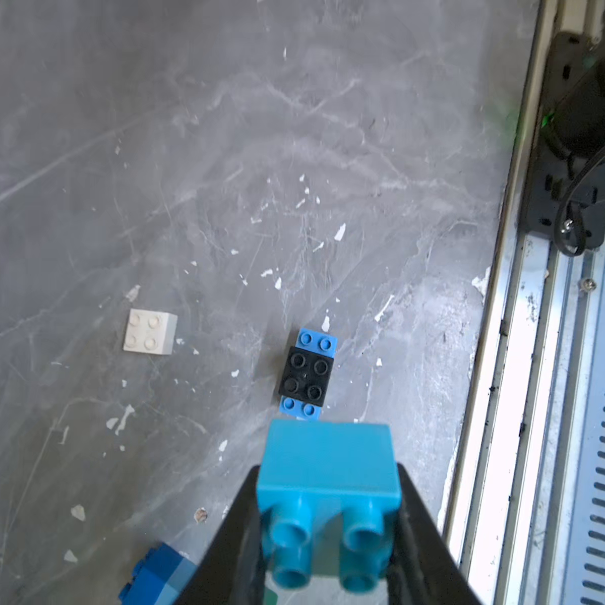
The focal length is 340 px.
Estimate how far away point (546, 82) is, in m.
0.325
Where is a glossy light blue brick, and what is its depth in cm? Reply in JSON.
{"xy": [327, 490], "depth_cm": 7.2}
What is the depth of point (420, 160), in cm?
31.8
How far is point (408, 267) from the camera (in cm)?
30.0
